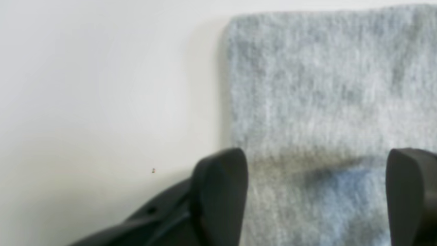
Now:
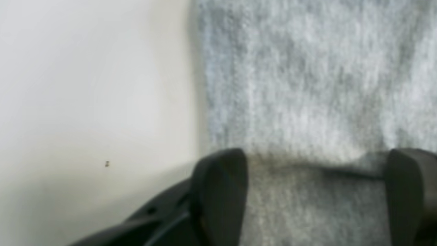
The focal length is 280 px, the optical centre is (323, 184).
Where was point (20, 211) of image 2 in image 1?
[76, 210]
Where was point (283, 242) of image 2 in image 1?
[294, 233]
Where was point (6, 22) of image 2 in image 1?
[69, 54]
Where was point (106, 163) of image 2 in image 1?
[149, 168]
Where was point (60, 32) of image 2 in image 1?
[113, 62]
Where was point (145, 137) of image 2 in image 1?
[181, 147]
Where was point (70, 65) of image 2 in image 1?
[121, 88]
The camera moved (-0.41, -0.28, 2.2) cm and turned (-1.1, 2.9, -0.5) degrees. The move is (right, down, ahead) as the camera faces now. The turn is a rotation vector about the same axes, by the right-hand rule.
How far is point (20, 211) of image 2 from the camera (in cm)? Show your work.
In image 1: (76, 210)
Lens distortion: too large to triangulate
Depth by eye ≈ 14.7 cm
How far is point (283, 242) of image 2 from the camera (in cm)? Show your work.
In image 1: (294, 233)
Lens distortion: small
With the camera's turn undone = (294, 233) rotated by (1.1, -2.9, 0.5) degrees = (279, 227)
Shift in y = 227 − 242 = -15 px
Pixels from centre = 227 − 184 = 43 px
Depth = (focal length × move down − pixels from centre × move ahead) / shift = (280 × (-0.28) − 43 × 2.2) / (-15) = (-78.4 − 94.6) / (-15) = -173 / (-15) = 11.5 cm
